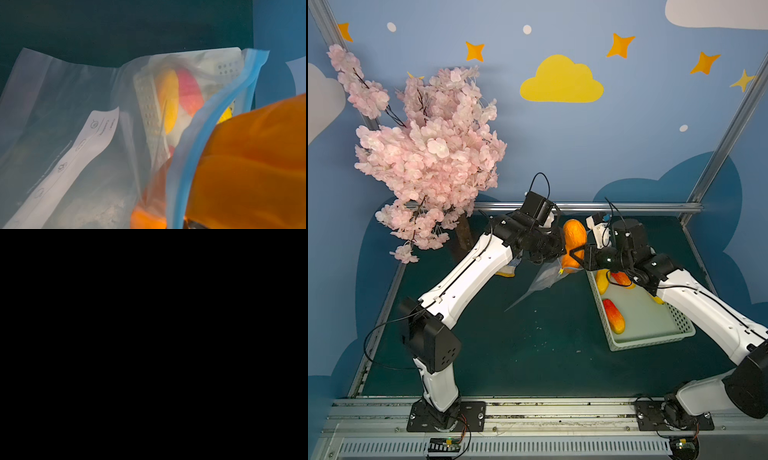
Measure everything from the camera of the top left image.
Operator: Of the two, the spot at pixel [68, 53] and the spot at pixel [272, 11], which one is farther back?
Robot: spot at pixel [272, 11]
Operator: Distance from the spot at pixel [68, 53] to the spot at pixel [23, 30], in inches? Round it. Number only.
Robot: 2
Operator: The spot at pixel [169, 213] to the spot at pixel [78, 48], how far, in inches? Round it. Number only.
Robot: 11
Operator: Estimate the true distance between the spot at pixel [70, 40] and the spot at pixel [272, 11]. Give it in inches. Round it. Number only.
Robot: 22
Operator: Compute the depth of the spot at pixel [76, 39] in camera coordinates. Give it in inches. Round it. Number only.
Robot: 12
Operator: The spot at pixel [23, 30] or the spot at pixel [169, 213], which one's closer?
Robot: spot at pixel [169, 213]
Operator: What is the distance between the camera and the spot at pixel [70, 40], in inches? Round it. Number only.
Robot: 12
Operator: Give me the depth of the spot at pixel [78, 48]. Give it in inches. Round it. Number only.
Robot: 12
